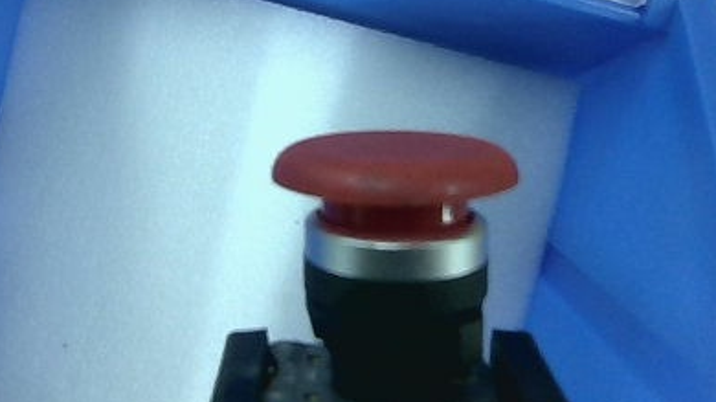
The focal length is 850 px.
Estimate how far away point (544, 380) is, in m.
0.136
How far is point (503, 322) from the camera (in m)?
0.274
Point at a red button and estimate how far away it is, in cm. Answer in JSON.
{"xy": [388, 184], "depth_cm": 13.7}
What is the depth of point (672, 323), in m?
0.201
